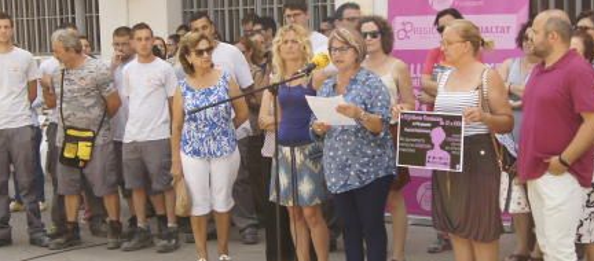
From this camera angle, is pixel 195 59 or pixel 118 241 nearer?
pixel 195 59

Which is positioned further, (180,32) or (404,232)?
(180,32)

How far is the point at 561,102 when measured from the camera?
570 centimetres

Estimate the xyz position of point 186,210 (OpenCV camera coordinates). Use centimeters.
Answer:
(-81, 59, 800)

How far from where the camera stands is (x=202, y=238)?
26.1 ft

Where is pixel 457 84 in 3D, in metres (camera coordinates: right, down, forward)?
(0.94, -0.27, 6.22)

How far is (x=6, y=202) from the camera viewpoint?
9.54m

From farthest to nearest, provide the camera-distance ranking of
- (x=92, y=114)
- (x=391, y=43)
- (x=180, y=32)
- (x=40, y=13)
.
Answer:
1. (x=40, y=13)
2. (x=180, y=32)
3. (x=92, y=114)
4. (x=391, y=43)

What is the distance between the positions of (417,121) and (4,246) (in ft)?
15.5

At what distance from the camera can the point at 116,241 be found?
9.14m

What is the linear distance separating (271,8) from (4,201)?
483cm

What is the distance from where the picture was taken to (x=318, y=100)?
257 inches

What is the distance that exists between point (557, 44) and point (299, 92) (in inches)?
79.2

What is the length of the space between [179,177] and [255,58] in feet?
5.86

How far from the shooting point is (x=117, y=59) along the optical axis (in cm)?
945

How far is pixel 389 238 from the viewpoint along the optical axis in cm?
875

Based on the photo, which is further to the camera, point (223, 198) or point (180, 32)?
point (180, 32)

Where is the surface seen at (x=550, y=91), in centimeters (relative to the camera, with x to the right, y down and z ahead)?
(138, -21, 572)

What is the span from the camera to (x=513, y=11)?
28.0ft

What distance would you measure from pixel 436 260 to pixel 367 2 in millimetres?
4211

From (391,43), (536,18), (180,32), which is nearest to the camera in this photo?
(536,18)

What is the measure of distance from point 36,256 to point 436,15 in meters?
3.84

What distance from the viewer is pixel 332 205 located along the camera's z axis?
836cm
